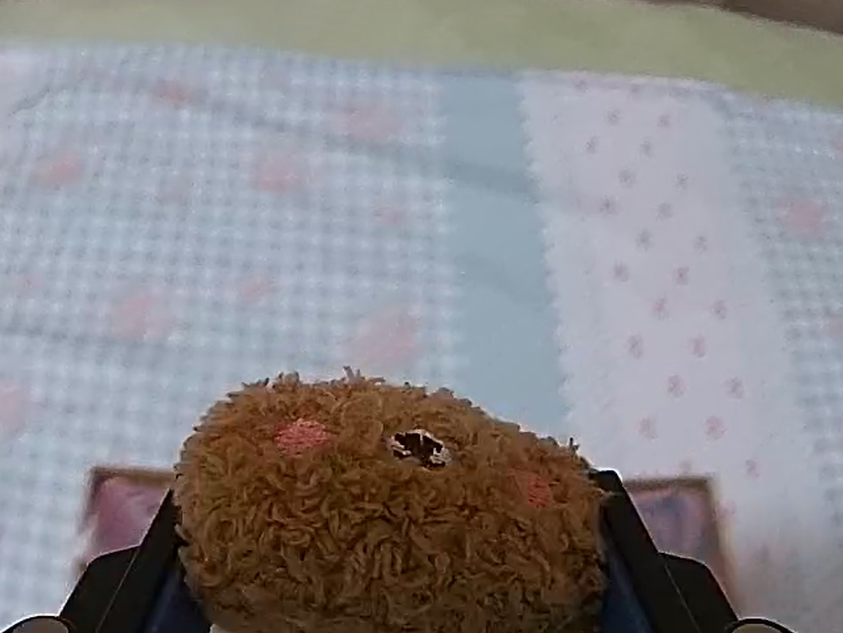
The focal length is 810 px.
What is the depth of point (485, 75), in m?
0.682
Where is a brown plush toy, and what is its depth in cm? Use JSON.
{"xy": [388, 541], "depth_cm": 9.1}
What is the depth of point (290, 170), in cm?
60.9
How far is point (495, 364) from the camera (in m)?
0.532
